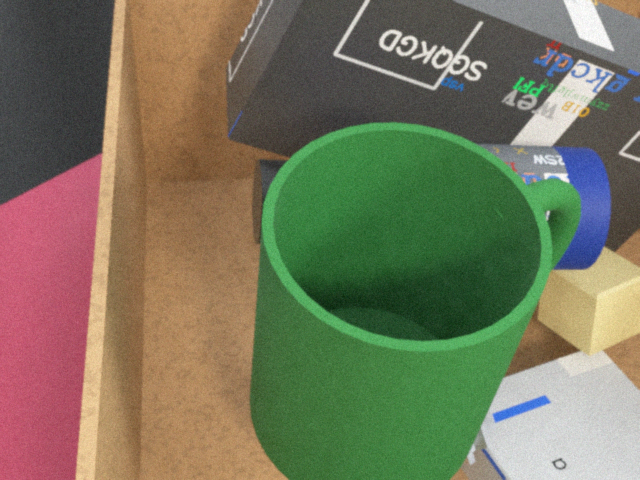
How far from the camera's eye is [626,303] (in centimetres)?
40.2

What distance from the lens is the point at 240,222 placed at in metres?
0.509

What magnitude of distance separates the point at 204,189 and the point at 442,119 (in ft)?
0.612

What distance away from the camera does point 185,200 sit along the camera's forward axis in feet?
1.709

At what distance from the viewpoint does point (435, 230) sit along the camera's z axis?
32.1 centimetres

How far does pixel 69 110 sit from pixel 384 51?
1.664 meters

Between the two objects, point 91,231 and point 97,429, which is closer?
point 97,429

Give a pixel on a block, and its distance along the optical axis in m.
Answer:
[593,303], 0.392 m

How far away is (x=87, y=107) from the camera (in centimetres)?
193.6

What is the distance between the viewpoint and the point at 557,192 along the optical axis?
30.0 cm

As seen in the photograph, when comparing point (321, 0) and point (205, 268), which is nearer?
point (321, 0)

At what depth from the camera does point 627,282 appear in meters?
0.397

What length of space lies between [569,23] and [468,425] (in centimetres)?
16.2

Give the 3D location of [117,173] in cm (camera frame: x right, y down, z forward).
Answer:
(-7.2, -2.4, 35.4)

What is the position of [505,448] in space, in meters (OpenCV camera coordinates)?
(0.069, 0.077, 0.369)

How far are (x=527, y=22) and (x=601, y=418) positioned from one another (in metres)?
0.152

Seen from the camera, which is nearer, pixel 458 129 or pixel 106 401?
pixel 106 401

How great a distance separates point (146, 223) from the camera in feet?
1.658
